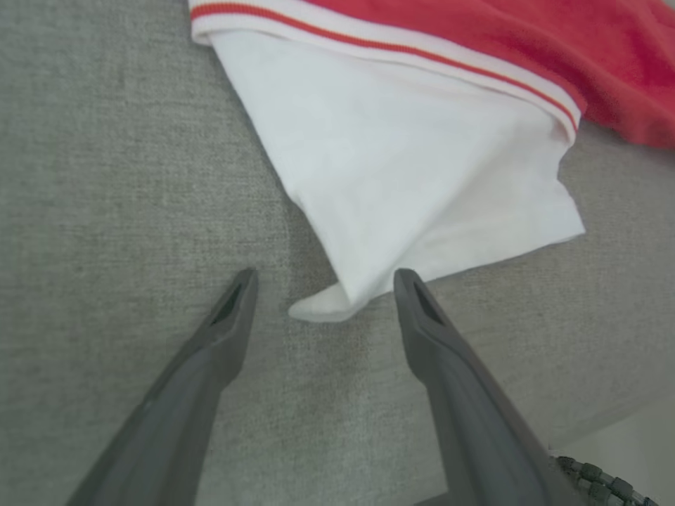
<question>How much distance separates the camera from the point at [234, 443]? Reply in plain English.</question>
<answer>Maybe 3.6 inches.</answer>
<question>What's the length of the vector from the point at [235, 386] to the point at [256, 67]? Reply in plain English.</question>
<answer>Just about 3.5 inches.</answer>
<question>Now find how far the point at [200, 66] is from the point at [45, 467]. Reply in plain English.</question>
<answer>Roughly 4.4 inches in a straight line.</answer>
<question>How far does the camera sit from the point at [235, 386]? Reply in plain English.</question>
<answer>Maybe 3.7 inches.</answer>
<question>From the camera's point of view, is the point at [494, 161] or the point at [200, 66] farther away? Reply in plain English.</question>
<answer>Probably the point at [494, 161].</answer>
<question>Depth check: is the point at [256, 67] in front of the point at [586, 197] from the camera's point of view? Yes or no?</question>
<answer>yes</answer>
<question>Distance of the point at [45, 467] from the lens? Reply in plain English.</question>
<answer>About 3.0 inches.</answer>
